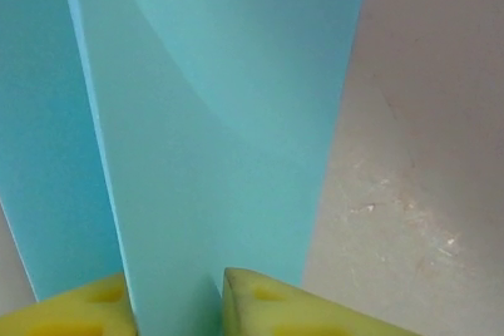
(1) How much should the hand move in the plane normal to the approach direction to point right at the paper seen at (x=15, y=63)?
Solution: left: 4.4 centimeters; up: 2.9 centimeters
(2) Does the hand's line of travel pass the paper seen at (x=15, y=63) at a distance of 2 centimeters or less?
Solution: no
